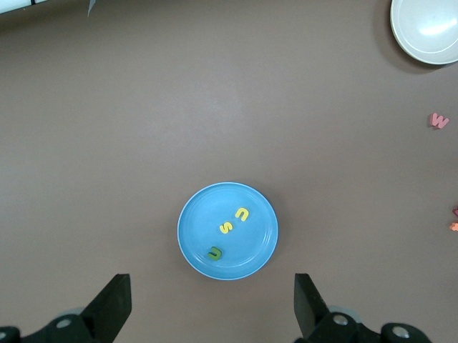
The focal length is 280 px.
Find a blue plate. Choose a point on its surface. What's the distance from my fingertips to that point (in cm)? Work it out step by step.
Where the fingertips would meet: at (213, 279), depth ~ 16.4 cm
Blue plate: at (245, 246), depth ~ 56.6 cm
Ahead = object depth - fingertip depth = 56.6 - 16.4 = 40.2 cm
Right of the fingertips ~ 4.0 cm
Down from the fingertips ~ 8.4 cm
Straight-line distance = sqrt(ahead**2 + right**2 + down**2) = sqrt(40.2**2 + 4.0**2 + 8.4**2) = 41.3 cm
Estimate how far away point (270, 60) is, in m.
0.538
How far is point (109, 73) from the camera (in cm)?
53.1
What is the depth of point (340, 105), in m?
0.552
